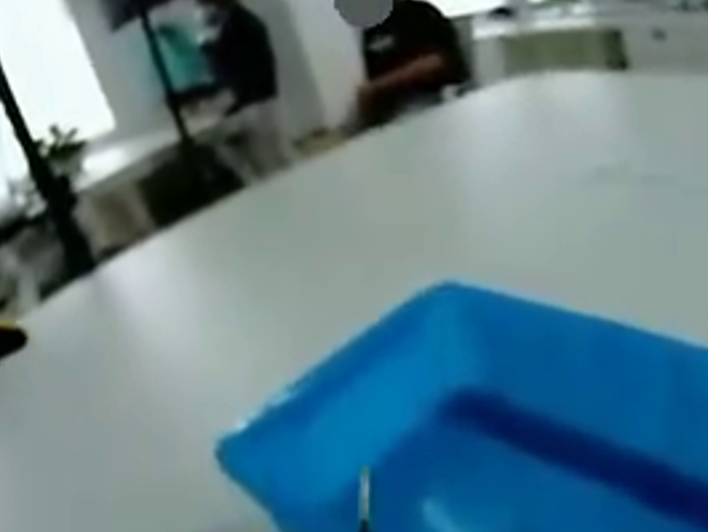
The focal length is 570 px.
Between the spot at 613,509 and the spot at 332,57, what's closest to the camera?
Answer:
The spot at 613,509.
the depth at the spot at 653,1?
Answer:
Approx. 425.2 cm.
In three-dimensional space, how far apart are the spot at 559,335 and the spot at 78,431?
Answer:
Approx. 29.3 cm.
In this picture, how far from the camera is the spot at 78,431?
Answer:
Approx. 32.3 cm.
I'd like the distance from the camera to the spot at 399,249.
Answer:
Approx. 43.3 cm.
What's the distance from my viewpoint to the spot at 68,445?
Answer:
Approx. 31.3 cm.
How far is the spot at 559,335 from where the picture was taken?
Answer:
Approx. 19.8 cm.
